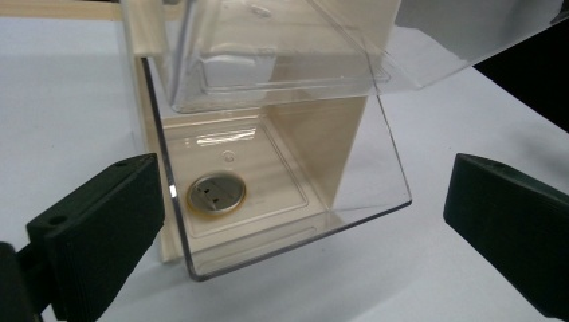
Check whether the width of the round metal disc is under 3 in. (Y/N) Y
